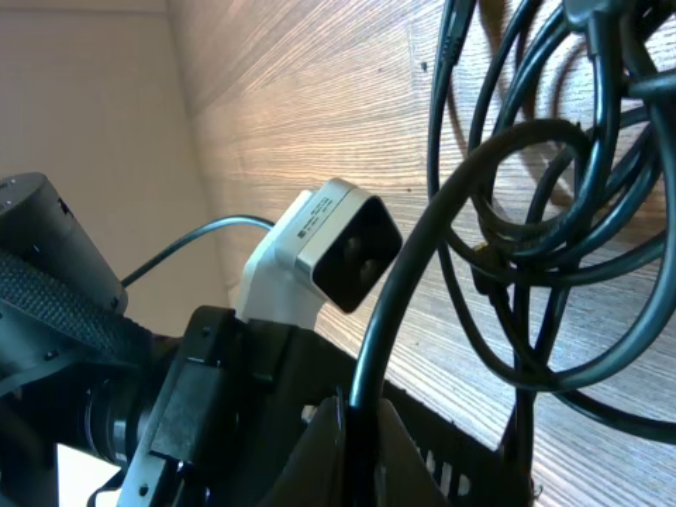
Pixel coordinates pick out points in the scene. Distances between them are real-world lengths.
What distance separates the spot at pixel (283, 140) from the spot at pixel (637, 466)?
Answer:
15.0 inches.
Give me the depth of the spot at pixel (93, 375).
Answer:
7.3 inches.
Give me the depth of the spot at pixel (654, 349).
Answer:
7.0 inches.
